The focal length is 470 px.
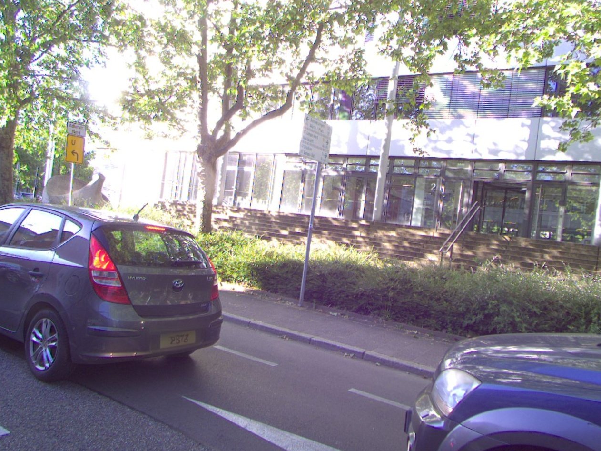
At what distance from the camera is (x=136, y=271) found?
406 centimetres

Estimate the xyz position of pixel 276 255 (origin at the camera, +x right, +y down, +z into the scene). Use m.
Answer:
(-0.52, 0.66, 10.42)

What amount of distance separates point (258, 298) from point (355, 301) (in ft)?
6.71

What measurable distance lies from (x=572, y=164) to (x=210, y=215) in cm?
1480

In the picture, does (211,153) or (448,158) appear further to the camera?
(448,158)

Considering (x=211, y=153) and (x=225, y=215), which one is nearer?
(x=211, y=153)

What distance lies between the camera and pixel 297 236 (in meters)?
17.8

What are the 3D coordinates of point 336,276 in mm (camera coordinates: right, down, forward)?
(740, 1010, 9550)

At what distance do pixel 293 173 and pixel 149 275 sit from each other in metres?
22.6

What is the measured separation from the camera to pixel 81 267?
3924 mm

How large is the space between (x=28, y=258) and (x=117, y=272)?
3.33 feet

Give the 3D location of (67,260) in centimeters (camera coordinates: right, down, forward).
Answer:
(-202, 29, 407)

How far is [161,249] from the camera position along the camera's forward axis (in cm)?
445

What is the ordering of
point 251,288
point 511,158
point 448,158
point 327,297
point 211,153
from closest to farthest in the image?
point 327,297, point 251,288, point 211,153, point 511,158, point 448,158

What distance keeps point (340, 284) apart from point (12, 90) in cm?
1475

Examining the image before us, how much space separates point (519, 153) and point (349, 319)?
14.3 meters

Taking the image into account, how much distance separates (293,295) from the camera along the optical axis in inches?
380

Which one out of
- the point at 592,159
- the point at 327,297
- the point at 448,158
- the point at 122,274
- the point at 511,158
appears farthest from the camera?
the point at 448,158

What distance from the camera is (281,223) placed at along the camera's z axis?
19348 mm

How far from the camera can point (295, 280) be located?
31.9 ft

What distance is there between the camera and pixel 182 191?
3007cm

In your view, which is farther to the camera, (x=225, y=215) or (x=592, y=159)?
(x=225, y=215)

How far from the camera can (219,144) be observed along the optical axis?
42.6 feet
